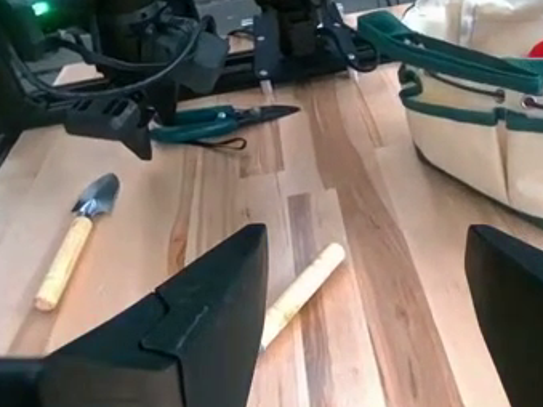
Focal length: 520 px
- If paint floods the photo upward from the bottom, does the wooden-handled trowel stay clear of it longer than the handle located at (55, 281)?
- Yes.
- Nudging the handle sideways with fingers on its right side in the camera's view: away from the gripper or toward the gripper?
- Away from the gripper.
- Were the photo printed and hung upside down on a wall, which of the wooden-handled trowel or the handle would be seen nearer the ceiling?
- The handle.
- From the camera's view, if a tape measure were pulled out from the handle to reach the gripper, which way would it extend, right or left?
- Right.
- Seen from the wrist camera, should the robot steer its gripper left or right to retreat from the wooden-handled trowel?
- Right.
